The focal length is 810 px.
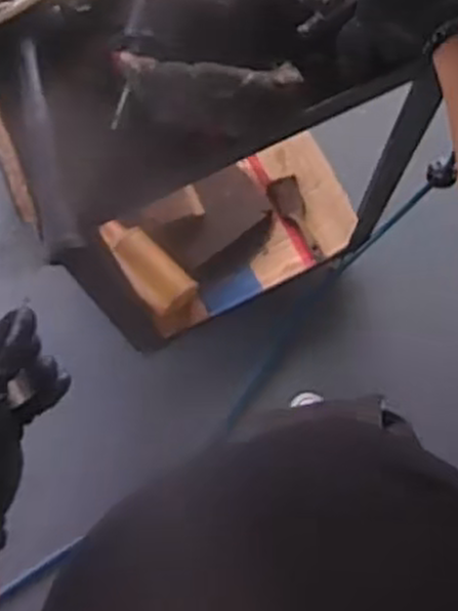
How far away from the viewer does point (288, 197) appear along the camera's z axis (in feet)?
4.99

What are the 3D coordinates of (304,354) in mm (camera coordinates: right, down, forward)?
(143, 87, 1557)

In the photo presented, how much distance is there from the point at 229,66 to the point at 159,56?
0.234 ft

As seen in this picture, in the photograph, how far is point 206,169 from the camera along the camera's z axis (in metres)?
0.72

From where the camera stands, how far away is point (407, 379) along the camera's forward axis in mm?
1548

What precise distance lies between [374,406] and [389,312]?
2.632 ft

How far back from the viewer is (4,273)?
1.57 m

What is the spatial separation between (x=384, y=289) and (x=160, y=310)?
0.42m

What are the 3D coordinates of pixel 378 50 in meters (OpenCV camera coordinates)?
(0.143, -0.242, 0.742)

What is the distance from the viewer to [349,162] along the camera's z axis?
145.9 cm

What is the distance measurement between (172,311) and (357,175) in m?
0.41

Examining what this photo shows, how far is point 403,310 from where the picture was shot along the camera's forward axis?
153.0cm

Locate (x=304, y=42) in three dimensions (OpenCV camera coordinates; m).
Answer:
(0.073, -0.253, 0.753)

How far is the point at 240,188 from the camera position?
4.787ft

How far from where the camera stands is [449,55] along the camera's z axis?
1.533 feet

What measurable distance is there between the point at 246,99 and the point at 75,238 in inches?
7.66

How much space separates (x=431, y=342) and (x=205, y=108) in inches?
37.31

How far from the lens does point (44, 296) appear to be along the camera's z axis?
1541mm
